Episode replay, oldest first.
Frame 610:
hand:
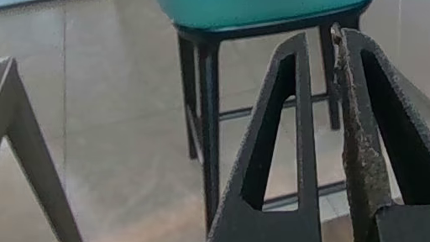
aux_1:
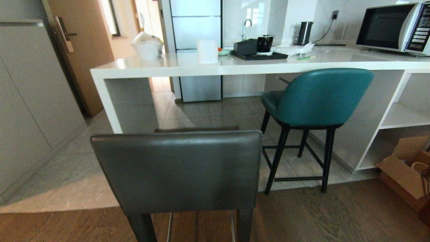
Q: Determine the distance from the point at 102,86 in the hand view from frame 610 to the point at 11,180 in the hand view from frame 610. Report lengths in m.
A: The distance is about 0.46 m.
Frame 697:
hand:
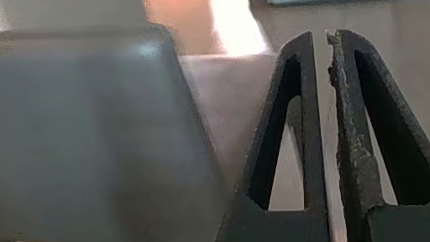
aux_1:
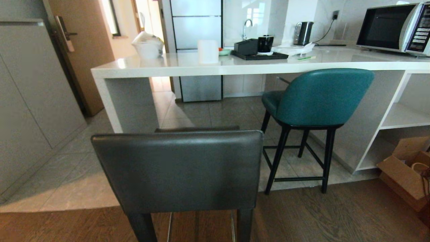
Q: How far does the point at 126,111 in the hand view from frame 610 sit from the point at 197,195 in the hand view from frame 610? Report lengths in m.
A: 0.46 m or so.
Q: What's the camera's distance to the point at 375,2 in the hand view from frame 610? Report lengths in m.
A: 1.56 m, roughly.
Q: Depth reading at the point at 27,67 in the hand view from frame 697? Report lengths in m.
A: Estimated at 0.52 m.
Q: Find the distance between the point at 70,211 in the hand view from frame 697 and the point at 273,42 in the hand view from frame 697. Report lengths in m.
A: About 1.83 m.
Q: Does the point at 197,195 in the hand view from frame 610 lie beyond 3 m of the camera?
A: no
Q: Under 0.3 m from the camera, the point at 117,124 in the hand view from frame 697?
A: no
